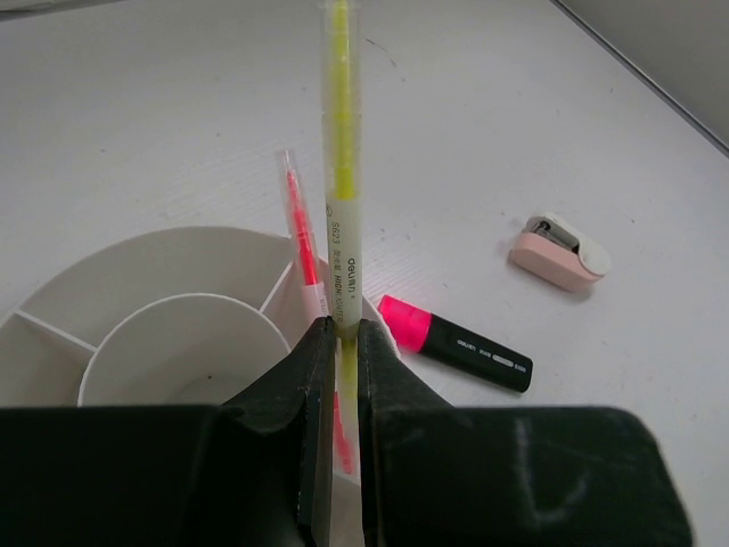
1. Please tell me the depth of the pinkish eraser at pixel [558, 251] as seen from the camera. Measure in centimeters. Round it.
31 cm
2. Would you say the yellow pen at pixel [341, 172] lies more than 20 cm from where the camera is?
nope
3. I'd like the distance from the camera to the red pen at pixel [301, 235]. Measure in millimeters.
178 mm
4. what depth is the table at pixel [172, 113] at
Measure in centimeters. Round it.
32 cm
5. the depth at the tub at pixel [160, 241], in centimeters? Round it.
18 cm
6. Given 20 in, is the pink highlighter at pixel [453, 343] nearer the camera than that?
yep
